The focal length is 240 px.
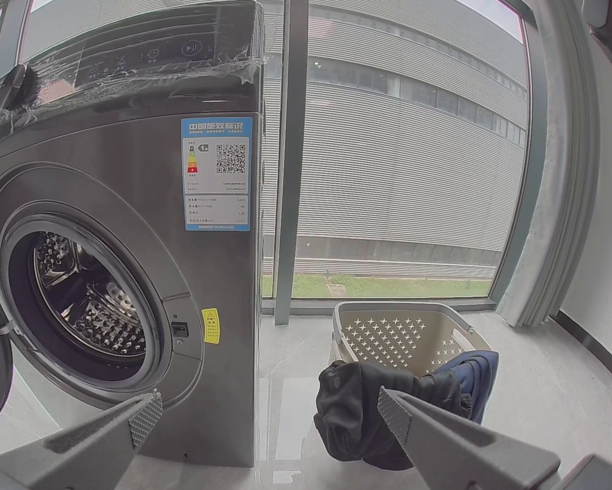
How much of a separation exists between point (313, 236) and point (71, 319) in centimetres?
94.9

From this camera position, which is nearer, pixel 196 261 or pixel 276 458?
pixel 196 261

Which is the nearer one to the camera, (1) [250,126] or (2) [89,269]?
(1) [250,126]

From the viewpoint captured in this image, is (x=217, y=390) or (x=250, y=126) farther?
(x=217, y=390)

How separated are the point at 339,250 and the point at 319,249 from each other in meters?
0.104

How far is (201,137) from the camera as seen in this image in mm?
195

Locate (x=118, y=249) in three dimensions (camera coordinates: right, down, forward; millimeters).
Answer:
(-214, 0, 218)

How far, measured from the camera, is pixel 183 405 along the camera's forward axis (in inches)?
11.96

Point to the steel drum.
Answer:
(88, 305)

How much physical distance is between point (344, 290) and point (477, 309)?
96.1cm

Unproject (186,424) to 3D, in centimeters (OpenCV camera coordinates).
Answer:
(-21.2, 33.2, 32.2)

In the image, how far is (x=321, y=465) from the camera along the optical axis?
456 mm

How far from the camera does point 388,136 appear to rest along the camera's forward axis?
1.006 meters

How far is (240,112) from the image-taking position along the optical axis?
0.195 m

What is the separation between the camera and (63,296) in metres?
0.367

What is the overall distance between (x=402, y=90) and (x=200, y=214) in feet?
3.698

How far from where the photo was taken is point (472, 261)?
1344 mm

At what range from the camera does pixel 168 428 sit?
323mm
